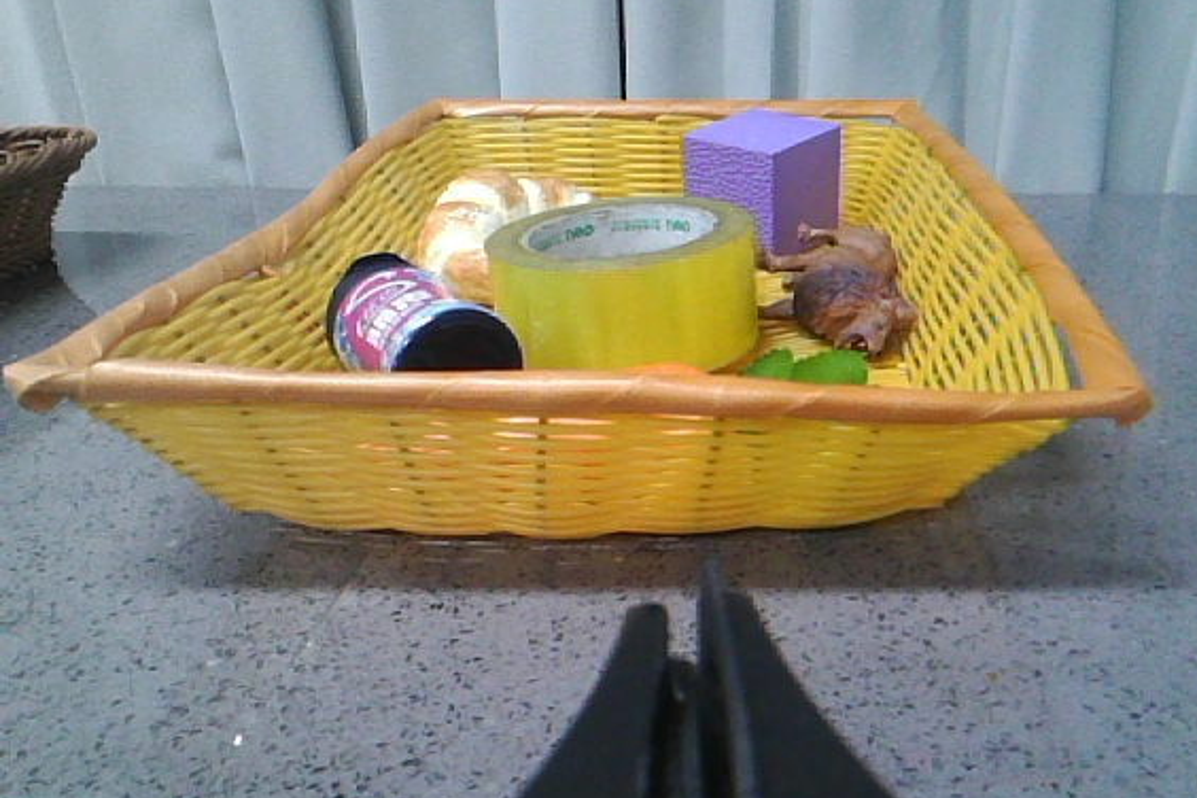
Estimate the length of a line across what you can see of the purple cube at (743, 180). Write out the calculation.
Real size ≈ 8.1 cm
Edge pixels: (684, 180), (841, 180)
Apparent size = 841 − 684 = 157 px
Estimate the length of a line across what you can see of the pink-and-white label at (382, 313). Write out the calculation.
Real size ≈ 4.2 cm
Edge pixels: (344, 359), (420, 271)
Apparent size = √((420 − 344)² + (359 − 271)²) = 116 px
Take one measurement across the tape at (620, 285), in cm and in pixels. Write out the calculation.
Real size ≈ 10.4 cm
Edge pixels: (491, 284), (754, 284)
Apparent size = 754 − 491 = 263 px
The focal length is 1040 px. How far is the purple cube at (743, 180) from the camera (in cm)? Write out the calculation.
Depth = focal length × real size / apparent size = 1040 × 8.1 / 157 = 53.7 cm
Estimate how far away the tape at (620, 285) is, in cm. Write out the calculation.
Depth = focal length × real size / apparent size = 1040 × 10.4 / 263 = 41.1 cm
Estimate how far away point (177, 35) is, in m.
0.744
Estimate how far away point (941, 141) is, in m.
0.510
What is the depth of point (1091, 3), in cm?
67.4
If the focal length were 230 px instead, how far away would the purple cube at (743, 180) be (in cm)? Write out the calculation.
Depth = focal length × real size / apparent size = 230 × 8.1 / 157 = 11.9 cm
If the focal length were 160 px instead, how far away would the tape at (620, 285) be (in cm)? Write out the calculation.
Depth = focal length × real size / apparent size = 160 × 10.4 / 263 = 6.3 cm
